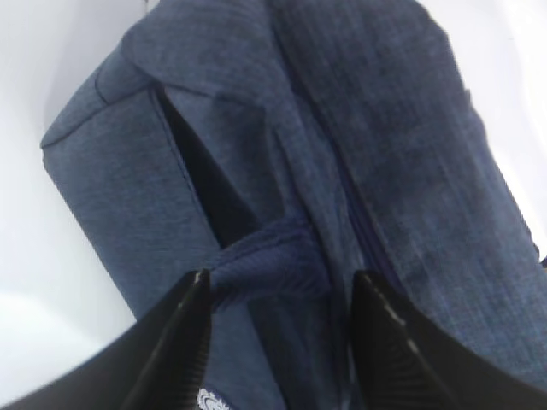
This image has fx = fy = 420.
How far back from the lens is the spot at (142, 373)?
70 mm
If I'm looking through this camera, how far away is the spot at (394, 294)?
101 mm
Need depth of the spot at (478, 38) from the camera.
368 mm
